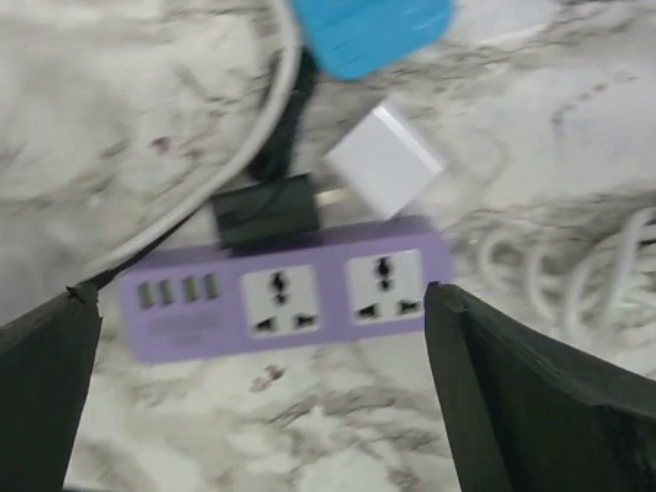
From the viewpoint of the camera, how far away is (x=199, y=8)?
262mm

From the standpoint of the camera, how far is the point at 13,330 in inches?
4.33

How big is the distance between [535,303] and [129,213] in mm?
202

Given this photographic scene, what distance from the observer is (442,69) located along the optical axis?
0.276m

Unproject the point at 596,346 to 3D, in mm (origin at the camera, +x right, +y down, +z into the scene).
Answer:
(144, 54, 321)

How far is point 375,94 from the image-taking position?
0.910ft

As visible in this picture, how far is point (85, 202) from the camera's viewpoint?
0.285m

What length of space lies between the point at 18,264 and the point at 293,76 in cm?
15.5

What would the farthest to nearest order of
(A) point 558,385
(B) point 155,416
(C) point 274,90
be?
1. (B) point 155,416
2. (C) point 274,90
3. (A) point 558,385

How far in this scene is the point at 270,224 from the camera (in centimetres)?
25.6

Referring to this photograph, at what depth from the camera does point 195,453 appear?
33.0 centimetres

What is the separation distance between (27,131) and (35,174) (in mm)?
22

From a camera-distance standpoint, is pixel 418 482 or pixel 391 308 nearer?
pixel 391 308

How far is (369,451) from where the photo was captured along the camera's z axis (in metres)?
0.334

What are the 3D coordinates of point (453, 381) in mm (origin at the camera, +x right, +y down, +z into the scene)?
(27, 29, 127)

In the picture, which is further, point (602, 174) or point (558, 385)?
point (602, 174)

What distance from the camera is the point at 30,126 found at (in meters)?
0.273

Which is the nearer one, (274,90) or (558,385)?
(558,385)

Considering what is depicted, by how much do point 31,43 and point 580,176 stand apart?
27.7 cm

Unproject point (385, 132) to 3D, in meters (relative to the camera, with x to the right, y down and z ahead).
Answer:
(0.025, -0.051, 0.256)

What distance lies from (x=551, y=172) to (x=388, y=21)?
4.43 inches

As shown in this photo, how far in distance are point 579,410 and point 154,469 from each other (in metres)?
0.306

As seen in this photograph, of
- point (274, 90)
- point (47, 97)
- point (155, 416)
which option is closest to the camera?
point (274, 90)
